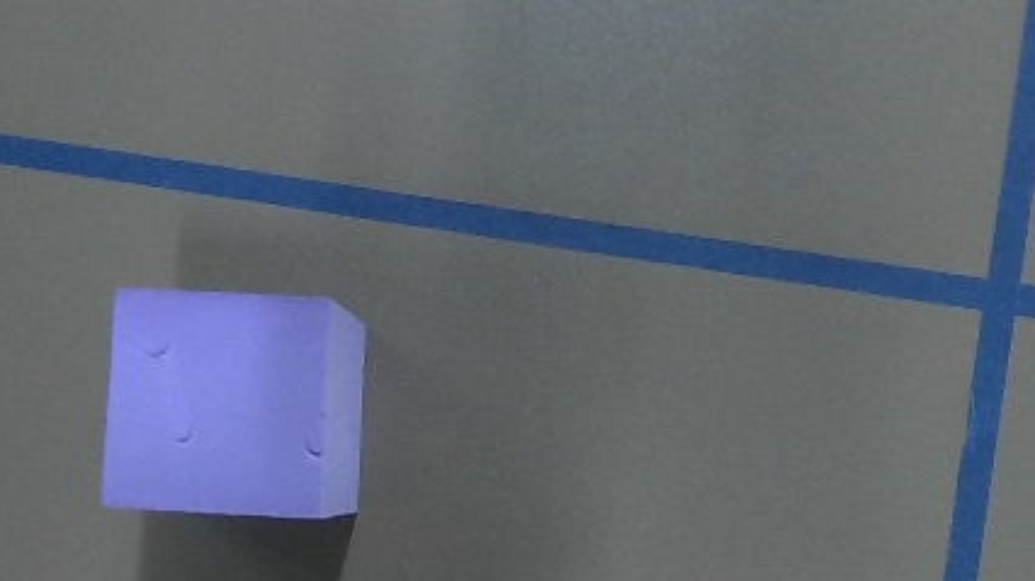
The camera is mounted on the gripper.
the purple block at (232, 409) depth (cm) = 30.5
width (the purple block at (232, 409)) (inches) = 3.0
